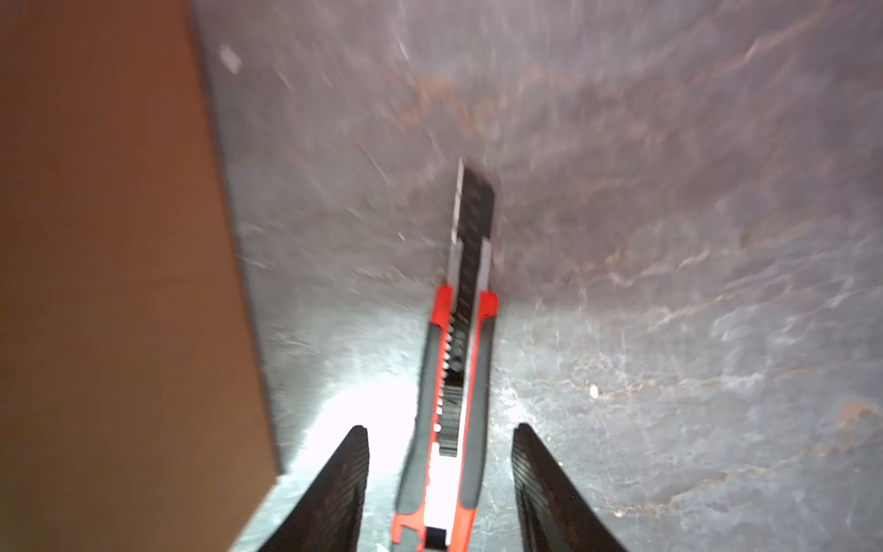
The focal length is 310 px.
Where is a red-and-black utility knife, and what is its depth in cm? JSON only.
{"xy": [437, 503], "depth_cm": 15.1}
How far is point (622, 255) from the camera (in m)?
0.151
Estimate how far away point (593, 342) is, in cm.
15.5
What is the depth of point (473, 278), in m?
0.146
